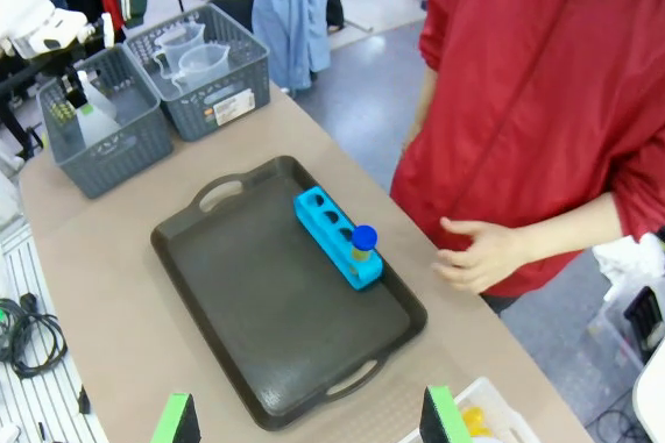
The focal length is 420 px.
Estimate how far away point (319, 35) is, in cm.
175.7
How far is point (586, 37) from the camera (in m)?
0.357
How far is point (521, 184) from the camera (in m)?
0.548
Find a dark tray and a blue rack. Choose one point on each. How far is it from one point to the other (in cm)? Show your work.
Dark tray: pixel (288, 329), depth ≈ 61.5 cm
Blue rack: pixel (317, 211), depth ≈ 63.2 cm
Gap across the image ≈ 18.1 cm
Depth gap = 63.2 - 61.5 = 1.7 cm
Total distance = √(gap across the image² + depth gap²) = √(18.1² + 1.7²) = 18.2 cm
